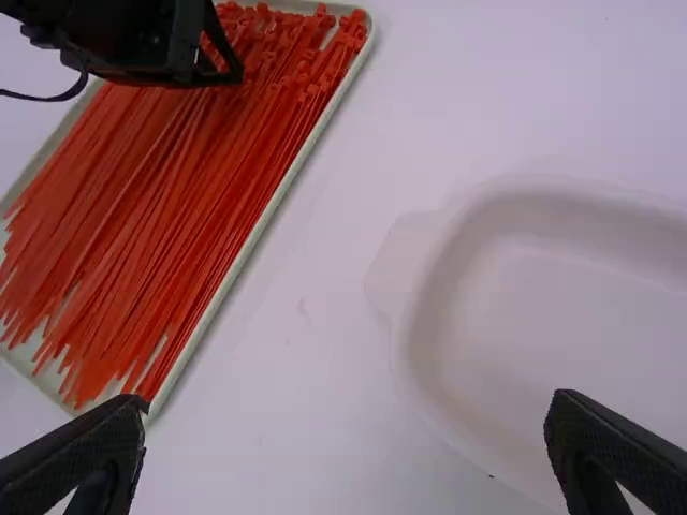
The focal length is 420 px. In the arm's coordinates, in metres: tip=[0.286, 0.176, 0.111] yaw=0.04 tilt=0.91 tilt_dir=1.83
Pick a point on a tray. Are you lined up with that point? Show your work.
Tray: at (261, 220)
Spot straight below the gripper: (424, 436)
Offset right in the image ≈ -0.099 m
Offset up in the image ≈ 0.139 m
Image right, in the arm's axes = (cos(yaw), sin(yaw)) = (cos(0.04), sin(0.04)) = (0.999, 0.040)
Image up, in the arm's axes = (-sin(yaw), cos(yaw)) = (-0.040, 0.999)
Move = offset right × image right + offset up × image up = -0.099 × (0.999, 0.040) + 0.139 × (-0.040, 0.999) = (-0.104, 0.135) m
Goal = tip + move = (0.286, 0.176) + (-0.104, 0.135) = (0.182, 0.311) m
Length of the move = √((-0.104)² + 0.135²) = 0.170 m
Lined up (within 0.02 m)? 0.170 ≥ 0.02, so no
